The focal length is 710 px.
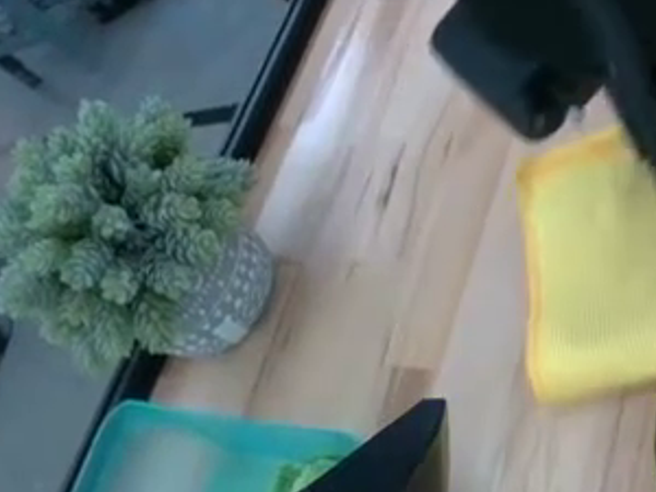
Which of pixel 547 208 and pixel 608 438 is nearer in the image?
pixel 608 438

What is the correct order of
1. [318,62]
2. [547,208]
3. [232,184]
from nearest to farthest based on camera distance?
[547,208] → [232,184] → [318,62]

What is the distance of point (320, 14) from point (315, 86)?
0.09 meters

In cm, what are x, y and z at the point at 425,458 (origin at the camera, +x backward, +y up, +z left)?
(-8.1, -2.5, -1.1)

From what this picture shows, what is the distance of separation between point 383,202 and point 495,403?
6.48 inches

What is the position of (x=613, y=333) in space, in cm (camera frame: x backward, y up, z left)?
(-29.3, -3.8, -12.5)

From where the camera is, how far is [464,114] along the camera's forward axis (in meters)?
0.43

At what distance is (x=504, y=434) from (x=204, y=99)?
2.53 m

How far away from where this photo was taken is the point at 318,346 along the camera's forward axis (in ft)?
1.36

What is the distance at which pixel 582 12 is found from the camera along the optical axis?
0.16m

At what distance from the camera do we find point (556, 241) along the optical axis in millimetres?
339

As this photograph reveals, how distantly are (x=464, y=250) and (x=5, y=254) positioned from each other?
9.42 inches

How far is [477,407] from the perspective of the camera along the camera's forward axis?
32.3cm

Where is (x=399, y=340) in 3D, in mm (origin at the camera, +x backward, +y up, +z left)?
(-376, -50, -38)

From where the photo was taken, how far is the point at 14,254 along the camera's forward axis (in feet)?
1.34

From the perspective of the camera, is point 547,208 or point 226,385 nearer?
point 547,208

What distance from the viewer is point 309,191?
49.8cm

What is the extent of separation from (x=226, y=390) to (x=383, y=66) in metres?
0.25

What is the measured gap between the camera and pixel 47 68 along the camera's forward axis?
397.8 centimetres

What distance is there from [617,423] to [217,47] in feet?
9.04

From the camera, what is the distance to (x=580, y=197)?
0.34 meters

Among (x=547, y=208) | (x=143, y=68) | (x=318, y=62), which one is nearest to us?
(x=547, y=208)

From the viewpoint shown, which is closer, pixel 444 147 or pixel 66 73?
pixel 444 147
